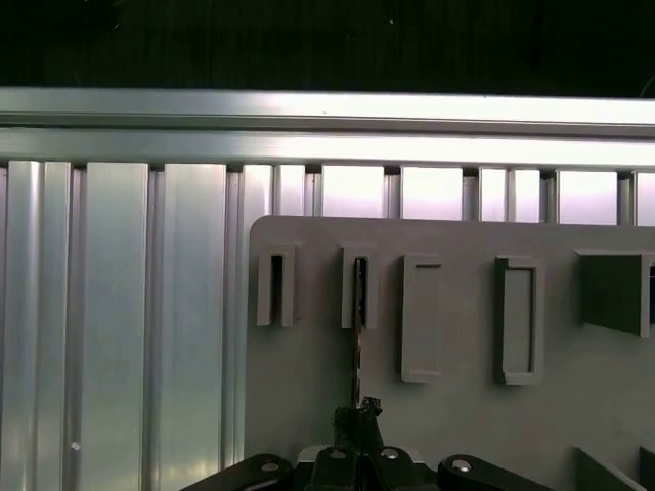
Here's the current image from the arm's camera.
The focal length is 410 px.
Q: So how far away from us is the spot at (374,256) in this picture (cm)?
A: 17.4 cm
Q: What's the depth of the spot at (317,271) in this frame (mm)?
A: 196 mm
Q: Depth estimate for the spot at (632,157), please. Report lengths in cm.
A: 20.4 cm
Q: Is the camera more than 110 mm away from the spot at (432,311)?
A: yes
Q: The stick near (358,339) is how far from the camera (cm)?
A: 18.3 cm
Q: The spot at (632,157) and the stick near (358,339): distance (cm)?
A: 16.8 cm
